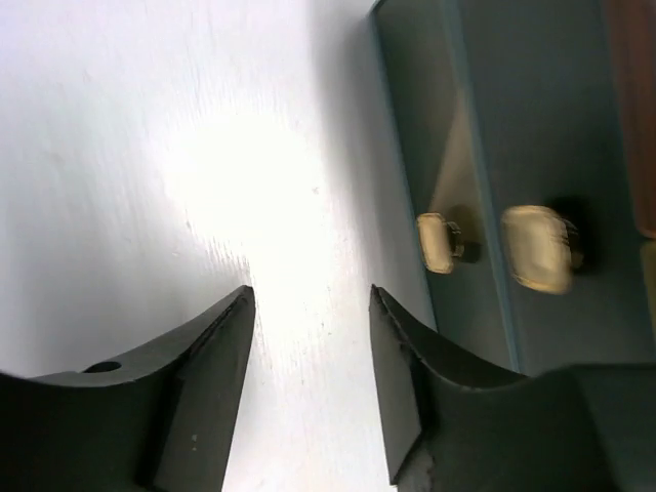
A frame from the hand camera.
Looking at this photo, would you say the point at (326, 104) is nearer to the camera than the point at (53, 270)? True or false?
false
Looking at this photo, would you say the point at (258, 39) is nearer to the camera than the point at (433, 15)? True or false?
false
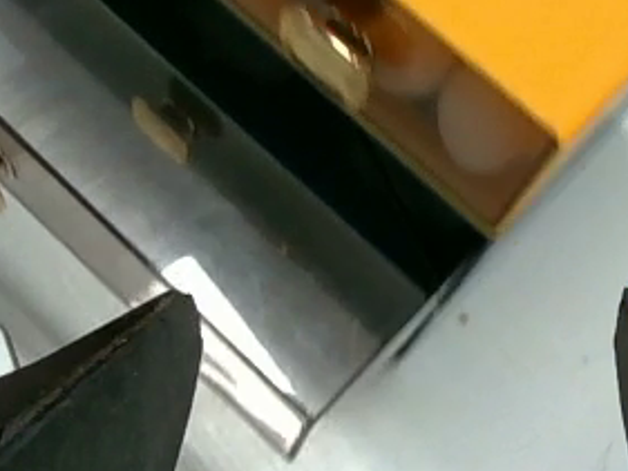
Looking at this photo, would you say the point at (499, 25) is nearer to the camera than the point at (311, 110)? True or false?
true
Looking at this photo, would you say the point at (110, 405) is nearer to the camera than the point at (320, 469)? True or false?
true
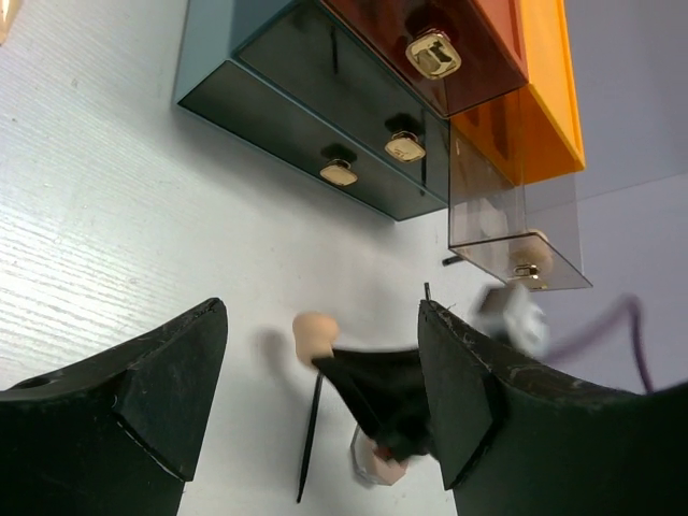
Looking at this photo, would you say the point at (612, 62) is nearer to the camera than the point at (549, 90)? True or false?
false
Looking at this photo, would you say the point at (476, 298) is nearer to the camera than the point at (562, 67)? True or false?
false
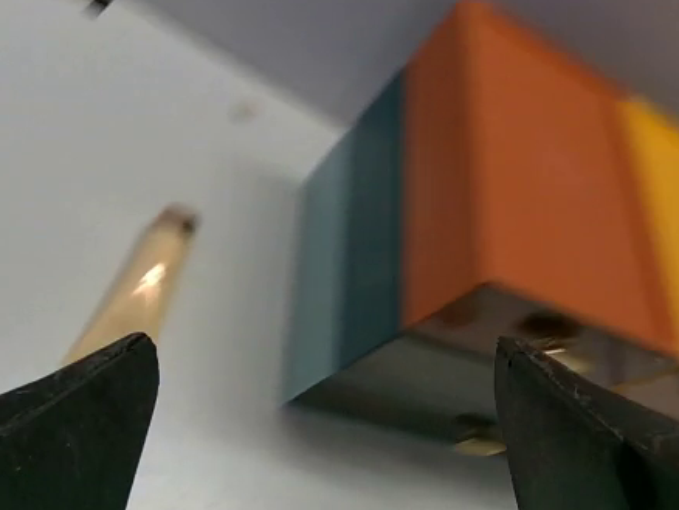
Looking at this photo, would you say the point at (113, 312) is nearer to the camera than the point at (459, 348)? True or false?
false
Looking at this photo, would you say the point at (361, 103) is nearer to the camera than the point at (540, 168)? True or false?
false
